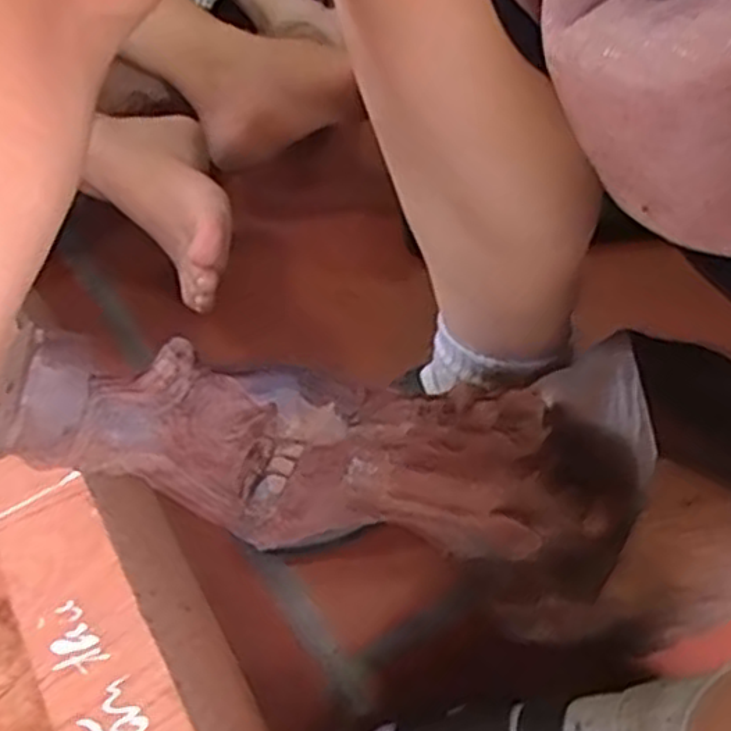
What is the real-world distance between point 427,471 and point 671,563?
4.87 inches

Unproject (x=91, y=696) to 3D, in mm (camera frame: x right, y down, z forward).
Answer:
(-87, 105, 265)

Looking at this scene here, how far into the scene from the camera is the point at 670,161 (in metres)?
0.196

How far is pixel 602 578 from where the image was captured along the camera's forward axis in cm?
37.6

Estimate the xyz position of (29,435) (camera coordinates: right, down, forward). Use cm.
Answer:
(-11.2, 2.4, 28.4)

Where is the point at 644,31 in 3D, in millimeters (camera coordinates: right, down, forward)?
(60, -72, 185)

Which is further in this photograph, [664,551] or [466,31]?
[664,551]

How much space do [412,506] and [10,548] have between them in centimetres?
15.7

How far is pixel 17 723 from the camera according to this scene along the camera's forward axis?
1.006ft

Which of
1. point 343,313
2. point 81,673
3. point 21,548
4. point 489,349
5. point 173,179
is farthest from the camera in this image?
point 343,313

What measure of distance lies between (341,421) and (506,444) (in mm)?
91

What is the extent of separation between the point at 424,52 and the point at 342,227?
471mm

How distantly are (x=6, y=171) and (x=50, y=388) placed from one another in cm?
7.3

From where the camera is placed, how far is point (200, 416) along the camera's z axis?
1.012ft

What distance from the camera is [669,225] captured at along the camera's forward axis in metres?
0.216

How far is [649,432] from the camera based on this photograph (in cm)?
37.9

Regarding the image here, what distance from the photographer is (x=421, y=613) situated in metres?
0.507

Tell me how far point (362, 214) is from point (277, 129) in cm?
10.8

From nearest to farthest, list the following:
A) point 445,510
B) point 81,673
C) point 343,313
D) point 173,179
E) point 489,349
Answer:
point 81,673 < point 445,510 < point 489,349 < point 173,179 < point 343,313

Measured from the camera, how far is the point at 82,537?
300mm

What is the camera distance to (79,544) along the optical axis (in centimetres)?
29.8

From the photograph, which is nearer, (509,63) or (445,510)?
(509,63)

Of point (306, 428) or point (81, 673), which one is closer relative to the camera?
point (81, 673)
